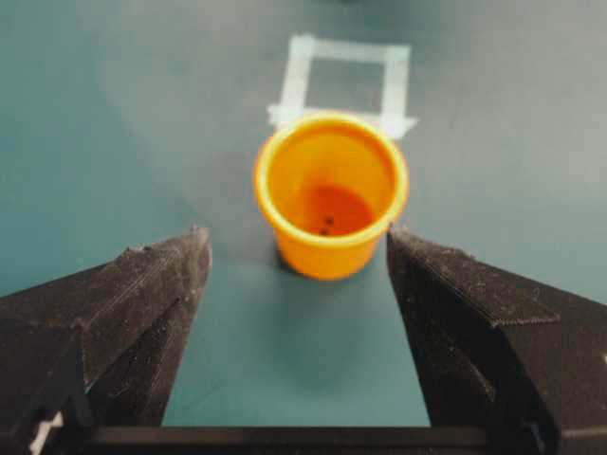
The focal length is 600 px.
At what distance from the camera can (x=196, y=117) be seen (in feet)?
0.96

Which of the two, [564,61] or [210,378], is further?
[564,61]

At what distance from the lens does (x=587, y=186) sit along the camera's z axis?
274 mm

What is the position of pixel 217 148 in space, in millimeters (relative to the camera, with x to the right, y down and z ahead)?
(-35, -35, 283)

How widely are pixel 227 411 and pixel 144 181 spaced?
112 millimetres

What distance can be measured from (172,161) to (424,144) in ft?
0.39

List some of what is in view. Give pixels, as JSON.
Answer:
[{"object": "cup", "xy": [332, 194]}]

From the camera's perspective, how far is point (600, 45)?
0.32 meters

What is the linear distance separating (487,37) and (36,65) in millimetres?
239

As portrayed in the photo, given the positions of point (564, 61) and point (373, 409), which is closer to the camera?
point (373, 409)

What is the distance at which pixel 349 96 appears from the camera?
0.30 metres

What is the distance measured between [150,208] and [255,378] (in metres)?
0.09

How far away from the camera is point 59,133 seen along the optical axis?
0.29 meters

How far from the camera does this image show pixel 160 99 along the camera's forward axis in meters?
0.30

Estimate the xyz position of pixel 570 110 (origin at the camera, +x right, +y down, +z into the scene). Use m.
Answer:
(0.137, -0.056, 0.297)

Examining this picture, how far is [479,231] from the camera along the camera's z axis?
26.1 centimetres

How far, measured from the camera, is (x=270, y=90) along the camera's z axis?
0.992ft

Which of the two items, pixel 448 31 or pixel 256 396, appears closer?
pixel 256 396
